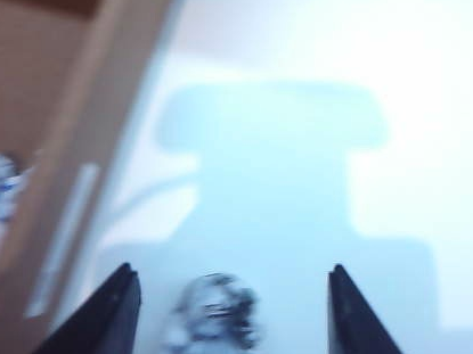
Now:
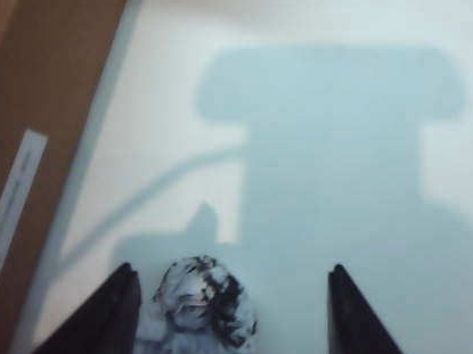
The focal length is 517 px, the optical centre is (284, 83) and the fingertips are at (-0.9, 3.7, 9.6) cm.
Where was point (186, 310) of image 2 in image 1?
[208, 318]
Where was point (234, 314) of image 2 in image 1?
[247, 320]
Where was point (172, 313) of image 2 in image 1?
[195, 322]
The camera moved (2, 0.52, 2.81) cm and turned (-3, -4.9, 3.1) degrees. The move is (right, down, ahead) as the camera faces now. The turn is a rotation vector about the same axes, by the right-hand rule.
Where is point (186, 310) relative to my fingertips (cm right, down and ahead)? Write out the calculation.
In image 1: (208, 318)
Lens distortion: small
Corrected for the turn = (208, 318) rotated by (3, 4.9, -3.1) degrees = (266, 287)
Shift in x = 266 − 186 = 80 px
Pixels from centre = 266 − 284 = -18 px
Depth = (focal length × move right − pixels from centre × move ahead) ÷ shift = (517 × 2 − (-18) × 2.81) ÷ 80 = (1034 − (-50.58)) ÷ 80 = 1084.58 ÷ 80 = 13.6 cm
Right of the camera = (x − centre x) × depth ÷ focal length = (186 − 284) × 13.6 ÷ 517 = -2.6 cm
Down from the camera = (y − centre y) × depth ÷ focal length = (310 − 83) × 13.6 ÷ 517 = 6.0 cm
Offset = (right, down, depth) − fingertips = (-2.6, 6.0, 13.6) − (-0.9, 3.7, 9.6) = (-1.7, 2.3, 4.0) cm
Would closing now pinch that exact spot? no
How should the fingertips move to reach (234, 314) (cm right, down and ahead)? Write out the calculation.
In image 1: (247, 320)
Lens distortion: small
Corrected for the turn = (247, 320) rotated by (3, 4.9, -3.1) degrees = (303, 288)
Shift in x = 303 − 234 = 69 px
Pixels from centre = 303 − 284 = 19 px
Depth = (focal length × move right − pixels from centre × move ahead) ÷ shift = (517 × 2 − 19 × 2.81) ÷ 69 = (1034 − 53.39) ÷ 69 = 980.61 ÷ 69 = 14.2 cm
Right of the camera = (x − centre x) × depth ÷ focal length = (234 − 284) × 14.2 ÷ 517 = -1.4 cm
Down from the camera = (y − centre y) × depth ÷ focal length = (314 − 83) × 14.2 ÷ 517 = 6.3 cm
Offset = (right, down, depth) − fingertips = (-1.4, 6.3, 14.2) − (-0.9, 3.7, 9.6) = (-0.5, 2.6, 4.6) cm
Would closing now pinch that exact spot? no
